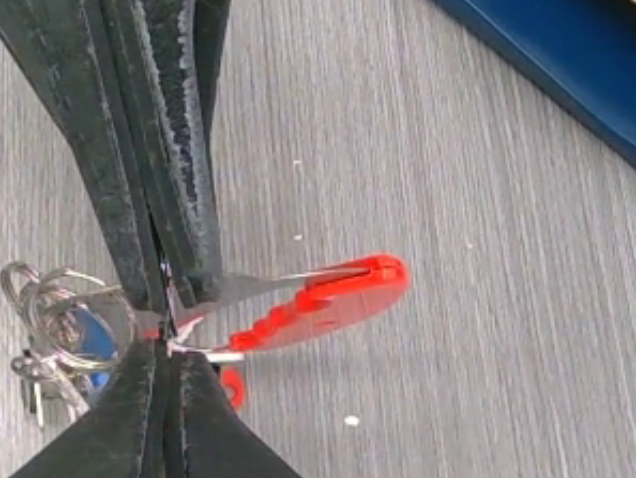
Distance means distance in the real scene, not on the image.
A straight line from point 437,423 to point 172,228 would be 25.8 cm long.
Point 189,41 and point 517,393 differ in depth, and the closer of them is point 189,41.
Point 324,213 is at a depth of 37.0 cm.
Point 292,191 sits 36.9 cm from the camera.
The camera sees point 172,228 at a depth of 12.4 cm.
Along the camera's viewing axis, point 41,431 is 31.2 cm out.
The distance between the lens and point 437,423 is 35.9 cm.
